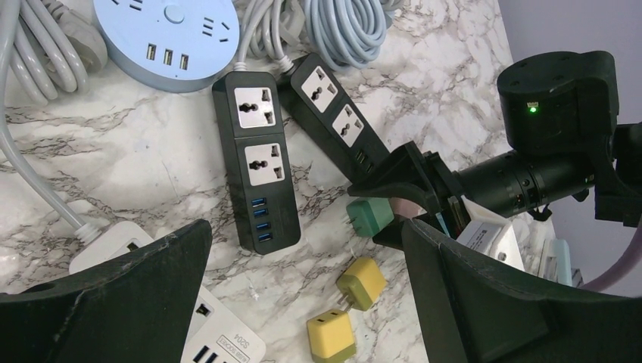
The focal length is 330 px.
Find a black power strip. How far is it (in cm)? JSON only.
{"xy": [244, 91], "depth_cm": 27.8}
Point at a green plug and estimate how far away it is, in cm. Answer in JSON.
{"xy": [369, 211], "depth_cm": 36.8}
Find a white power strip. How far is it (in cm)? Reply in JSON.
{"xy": [221, 340], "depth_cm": 25.6}
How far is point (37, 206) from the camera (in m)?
0.224
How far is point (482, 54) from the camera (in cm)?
62.7
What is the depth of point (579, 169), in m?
0.267
